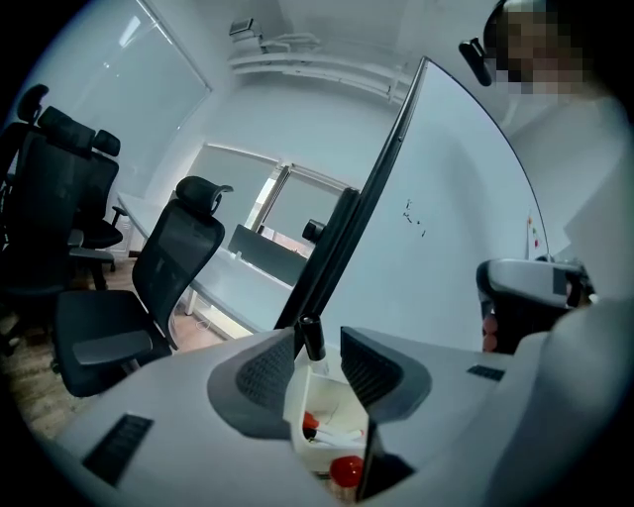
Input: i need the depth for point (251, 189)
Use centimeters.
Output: about 133.3 centimeters
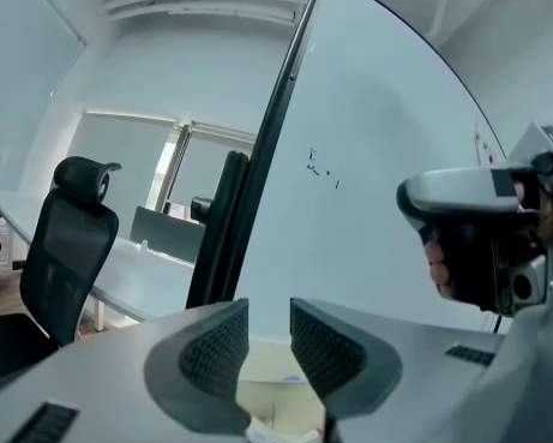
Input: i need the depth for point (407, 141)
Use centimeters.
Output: about 22.2 centimeters
